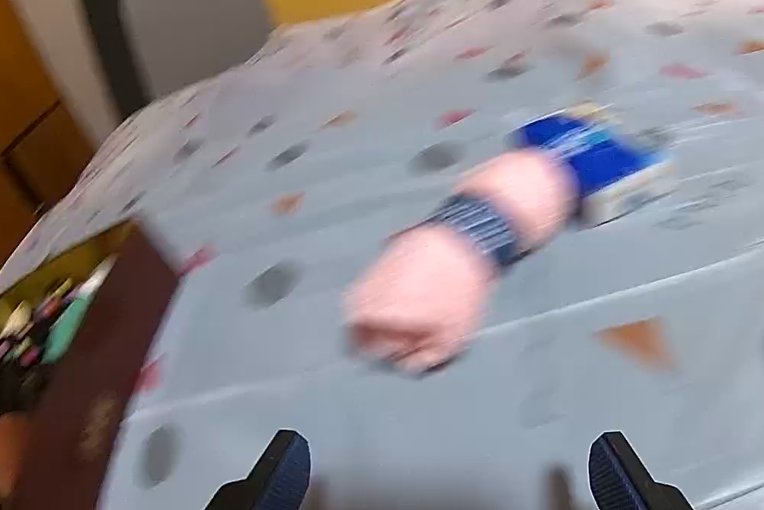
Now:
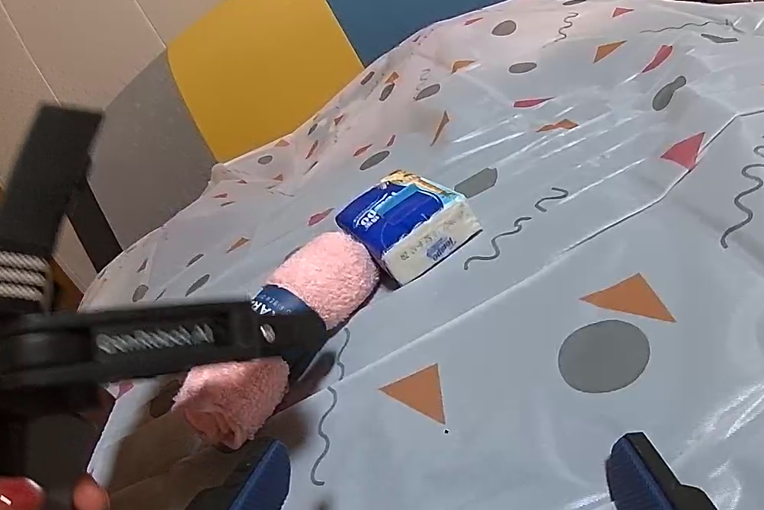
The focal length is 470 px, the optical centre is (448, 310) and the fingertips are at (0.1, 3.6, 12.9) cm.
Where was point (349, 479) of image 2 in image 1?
[593, 415]
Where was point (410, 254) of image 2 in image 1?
[613, 199]
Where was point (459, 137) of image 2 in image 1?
[613, 84]
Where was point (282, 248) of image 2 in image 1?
[411, 143]
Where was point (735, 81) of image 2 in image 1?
out of view
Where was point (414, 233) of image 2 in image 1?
[622, 181]
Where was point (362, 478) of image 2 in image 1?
[604, 420]
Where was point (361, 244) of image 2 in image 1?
[561, 175]
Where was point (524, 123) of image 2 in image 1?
[679, 92]
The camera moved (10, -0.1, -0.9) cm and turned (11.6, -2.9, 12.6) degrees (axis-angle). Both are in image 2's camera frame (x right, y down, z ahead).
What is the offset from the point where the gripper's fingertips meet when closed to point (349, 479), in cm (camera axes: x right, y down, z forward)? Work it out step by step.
In image 1: (593, 415)
Lens distortion: small
With the camera's turn undone = (593, 415) rotated by (-11.6, 2.9, -12.6) degrees = (662, 482)
Shift in x = 662 - 349 = 313 px
Pixels from centre = 662 - 448 = 214 px
Depth = (focal length * move right - pixels from centre * move ahead) / shift = (470 * 10 - 214 * (-0.9)) / 313 = (4700 - (-192.6)) / 313 = 4892.6 / 313 = 15.6 cm
Right of the camera: about -3.5 cm
Down from the camera: about 6.0 cm
Offset = (right, down, depth) - fingertips = (-3.5, 6.0, 15.6) - (0.1, 3.6, 12.9) = (-3.6, 2.4, 2.7) cm
Would the fingertips close on that exact spot? no
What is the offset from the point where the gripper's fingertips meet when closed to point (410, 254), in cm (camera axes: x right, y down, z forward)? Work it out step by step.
In image 1: (613, 199)
Lens distortion: small
With the camera's turn undone = (613, 199) rotated by (-11.6, 2.9, -12.6) degrees = (616, 259)
Shift in x = 616 - 410 = 206 px
Pixels from centre = 616 - 448 = 168 px
Depth = (focal length * move right - pixels from centre * move ahead) / shift = (470 * 10 - 168 * (-0.9)) / 206 = (4700 - (-151.2)) / 206 = 4851.2 / 206 = 23.5 cm
Right of the camera = (x - centre x) * depth / focal length = (410 - 448) * 23.5 / 470 = -1.9 cm
Down from the camera = (y - centre y) * depth / focal length = (254 - 310) * 23.5 / 470 = -2.8 cm
Offset = (right, down, depth) - fingertips = (-1.9, -2.8, 23.5) - (0.1, 3.6, 12.9) = (-2.0, -6.4, 10.6) cm
Would the fingertips close on that exact spot? no
